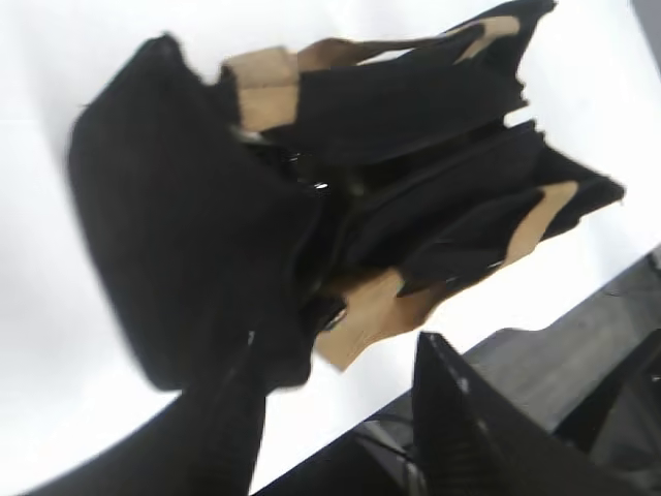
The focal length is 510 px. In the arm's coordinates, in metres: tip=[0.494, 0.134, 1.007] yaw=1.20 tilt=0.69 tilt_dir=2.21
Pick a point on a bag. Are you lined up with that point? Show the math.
Bag: pixel (197, 228)
Going straight down, the gripper lands at: (184, 345)
Gap right in the image ≈ -0.019 m (measured in the arm's xy plane; from this camera angle, the point appears right of the landing spot)
Gap up in the image ≈ 0.052 m
Image right, in the arm's axes = (cos(yaw), sin(yaw)) = (cos(1.20), sin(1.20)) = (0.362, 0.932)
Image up, in the arm's axes = (-sin(yaw), cos(yaw)) = (-0.932, 0.362)
Move = gap right × image right + gap up × image up = -0.019 × (0.362, 0.932) + 0.052 × (-0.932, 0.362) = (-0.055, 0.001) m
Target = tip + move = (0.494, 0.134) + (-0.055, 0.001) = (0.439, 0.135) m
Length of the move = √((-0.055)² + 0.001²) = 0.055 m
Lined up (within 0.02 m)? 0.055 ≥ 0.02, so no
